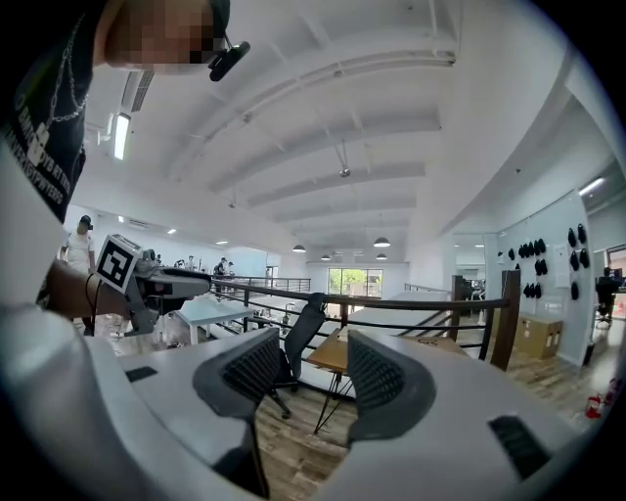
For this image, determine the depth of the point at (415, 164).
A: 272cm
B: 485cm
A: 272cm
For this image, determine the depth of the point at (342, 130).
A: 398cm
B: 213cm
B: 213cm
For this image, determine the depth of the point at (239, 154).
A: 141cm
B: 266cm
B: 266cm
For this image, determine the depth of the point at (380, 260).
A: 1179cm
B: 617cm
B: 617cm
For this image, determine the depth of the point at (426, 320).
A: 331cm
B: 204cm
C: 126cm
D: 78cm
B: 204cm
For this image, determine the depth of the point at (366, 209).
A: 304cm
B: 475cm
B: 475cm
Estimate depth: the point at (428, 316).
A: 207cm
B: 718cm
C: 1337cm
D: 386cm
A: 207cm
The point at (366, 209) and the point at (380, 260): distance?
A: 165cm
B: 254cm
B: 254cm
